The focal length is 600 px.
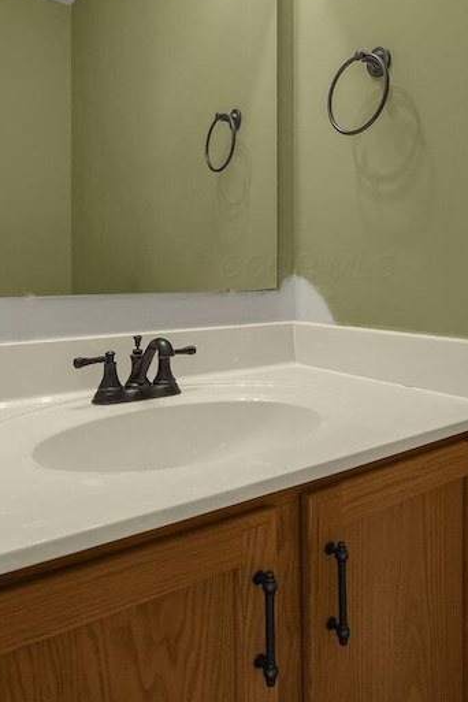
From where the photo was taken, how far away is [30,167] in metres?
1.17

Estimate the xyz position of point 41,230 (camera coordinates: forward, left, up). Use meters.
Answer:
(1.19, 0.36, 0.24)

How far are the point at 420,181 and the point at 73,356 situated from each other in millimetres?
763

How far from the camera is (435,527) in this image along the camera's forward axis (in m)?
0.98

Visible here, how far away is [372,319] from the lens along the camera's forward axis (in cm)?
129

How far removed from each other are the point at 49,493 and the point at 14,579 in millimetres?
109

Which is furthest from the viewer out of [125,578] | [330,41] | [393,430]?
[330,41]

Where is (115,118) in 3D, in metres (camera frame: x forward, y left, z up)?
(1.23, 0.24, 0.48)

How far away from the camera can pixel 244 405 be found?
3.89ft

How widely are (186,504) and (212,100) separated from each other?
3.26 feet

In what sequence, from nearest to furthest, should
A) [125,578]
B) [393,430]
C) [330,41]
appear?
[125,578]
[393,430]
[330,41]

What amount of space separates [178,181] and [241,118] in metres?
0.23

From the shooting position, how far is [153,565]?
2.30 feet

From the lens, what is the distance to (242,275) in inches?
57.3

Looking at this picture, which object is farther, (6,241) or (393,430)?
(6,241)

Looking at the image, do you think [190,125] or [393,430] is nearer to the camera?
[393,430]

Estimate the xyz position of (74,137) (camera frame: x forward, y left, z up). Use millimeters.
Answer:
(1196, 313, 428)

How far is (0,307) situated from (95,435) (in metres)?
0.32

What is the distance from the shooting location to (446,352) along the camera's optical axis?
111cm

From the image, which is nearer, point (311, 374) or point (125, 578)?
point (125, 578)

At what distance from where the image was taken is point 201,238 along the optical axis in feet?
4.55

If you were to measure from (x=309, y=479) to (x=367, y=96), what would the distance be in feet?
2.84

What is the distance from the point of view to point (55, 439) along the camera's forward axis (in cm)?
100
